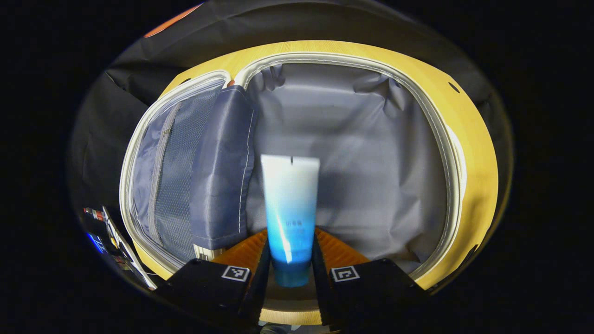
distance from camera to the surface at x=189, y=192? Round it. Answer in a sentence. The camera is 4 in from the surface at x=189, y=192.
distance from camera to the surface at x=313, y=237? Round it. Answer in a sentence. The camera is 4 in from the surface at x=313, y=237.
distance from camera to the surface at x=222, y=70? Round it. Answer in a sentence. The camera is 5 in from the surface at x=222, y=70.
